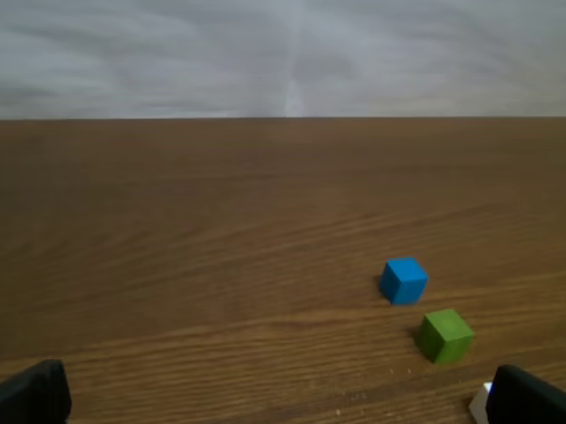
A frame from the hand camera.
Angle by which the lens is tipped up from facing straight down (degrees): 57°
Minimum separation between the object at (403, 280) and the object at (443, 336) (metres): 0.04 m
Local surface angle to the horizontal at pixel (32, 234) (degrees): 0°
